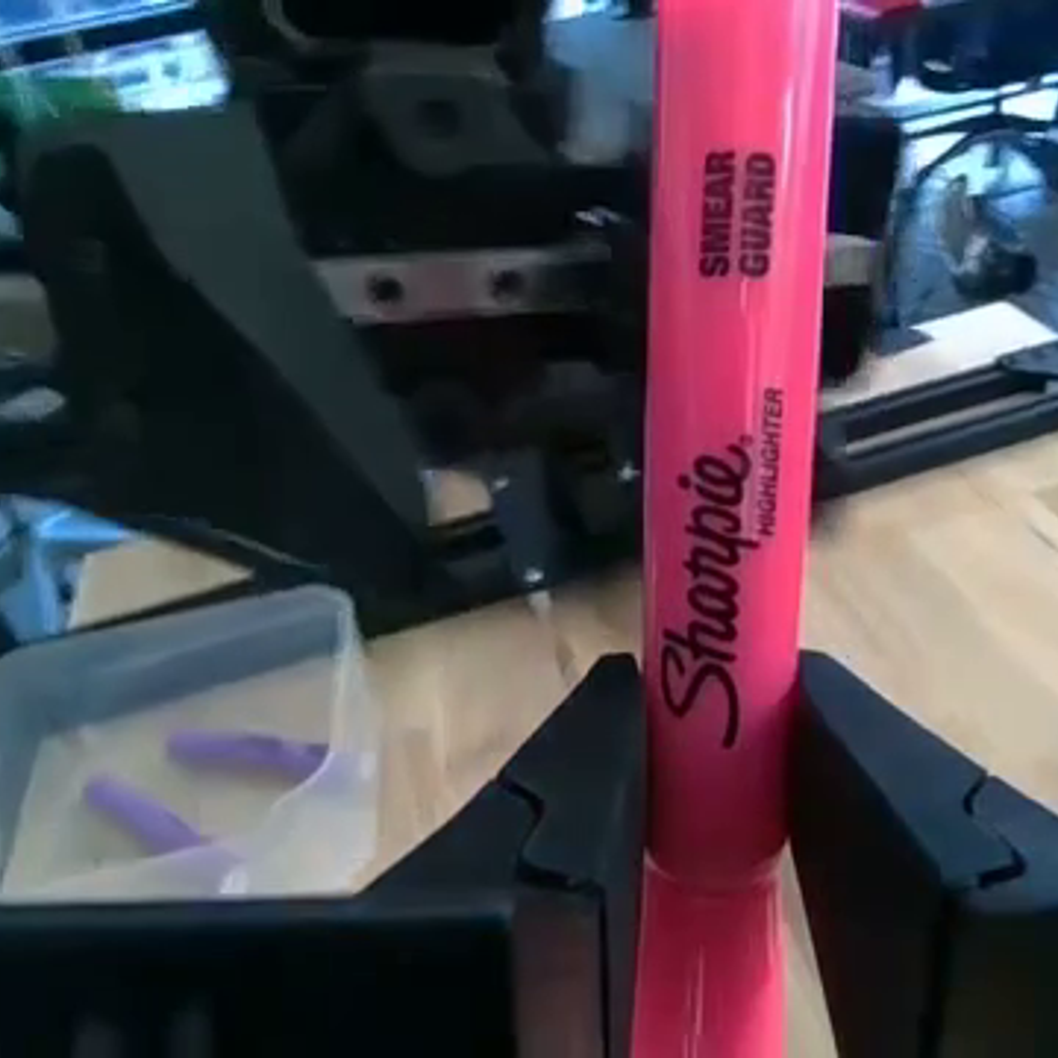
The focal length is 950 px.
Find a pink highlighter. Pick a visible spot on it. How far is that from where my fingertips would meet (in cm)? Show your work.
Where the fingertips would meet: at (723, 693), depth ~ 10.9 cm
Pink highlighter: at (745, 54), depth ~ 8.2 cm
Ahead = object depth - fingertip depth = 8.2 - 10.9 = -2.7 cm
Right of the fingertips ~ -0.1 cm
Down from the fingertips ~ -6.0 cm
Straight-line distance = sqrt(ahead**2 + right**2 + down**2) = sqrt((-2.7)**2 + (-0.1)**2 + (-6.0)**2) = 6.6 cm
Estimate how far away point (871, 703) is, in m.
0.09
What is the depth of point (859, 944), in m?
0.07
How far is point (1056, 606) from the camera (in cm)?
53.1
